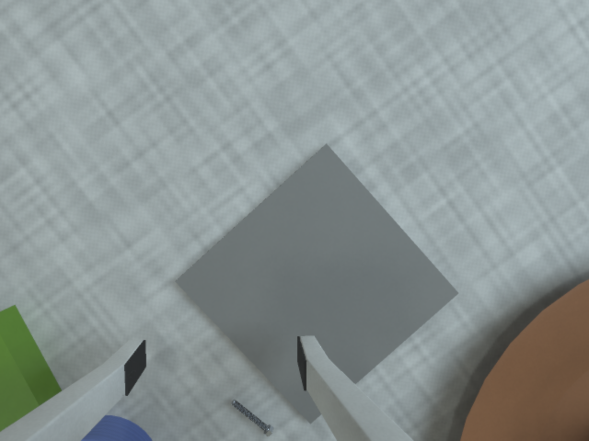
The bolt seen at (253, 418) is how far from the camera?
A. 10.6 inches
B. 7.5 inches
B
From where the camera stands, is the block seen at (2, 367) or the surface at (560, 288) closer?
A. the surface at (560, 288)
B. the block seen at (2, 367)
B
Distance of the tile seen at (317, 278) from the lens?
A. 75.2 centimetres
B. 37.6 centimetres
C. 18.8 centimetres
C
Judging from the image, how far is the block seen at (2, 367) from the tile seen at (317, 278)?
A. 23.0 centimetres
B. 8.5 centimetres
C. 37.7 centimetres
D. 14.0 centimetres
D
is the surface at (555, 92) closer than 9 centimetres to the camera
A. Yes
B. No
B
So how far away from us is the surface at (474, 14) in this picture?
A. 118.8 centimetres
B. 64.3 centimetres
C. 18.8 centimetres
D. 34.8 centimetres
C
